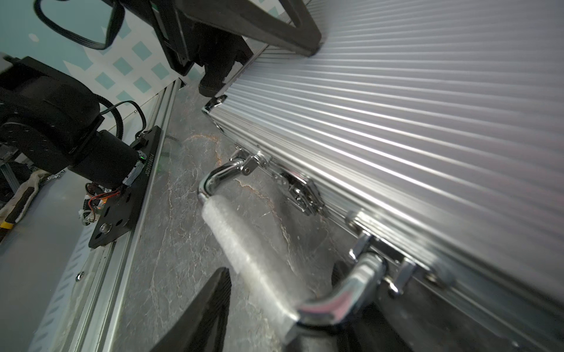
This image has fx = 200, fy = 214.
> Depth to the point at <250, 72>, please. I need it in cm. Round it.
I'd estimate 15 cm.
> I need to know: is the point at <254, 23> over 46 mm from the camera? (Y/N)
Y.
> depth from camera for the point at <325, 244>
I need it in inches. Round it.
I'd estimate 5 in.
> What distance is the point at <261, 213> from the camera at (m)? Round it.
Maybe 0.15 m.
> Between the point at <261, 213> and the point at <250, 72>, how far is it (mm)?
Approximately 102 mm.
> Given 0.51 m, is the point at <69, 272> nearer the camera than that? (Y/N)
Y.
